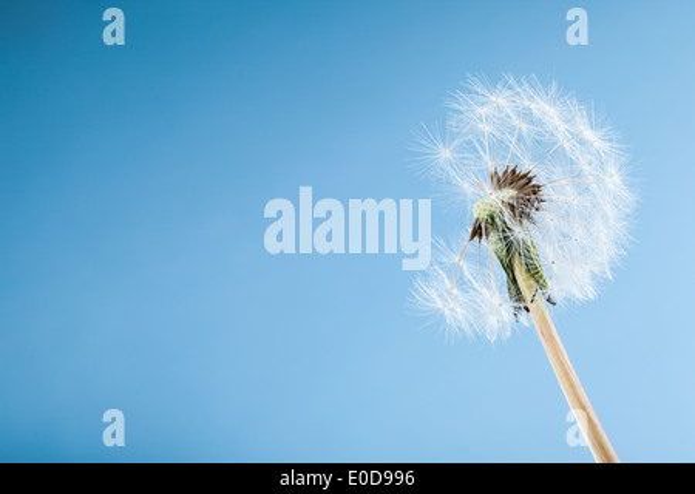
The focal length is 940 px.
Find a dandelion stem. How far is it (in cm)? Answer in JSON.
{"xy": [564, 368], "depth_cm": 17.7}
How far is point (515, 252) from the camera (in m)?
0.197
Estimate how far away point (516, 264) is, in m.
0.197
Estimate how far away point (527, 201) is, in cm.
21.4
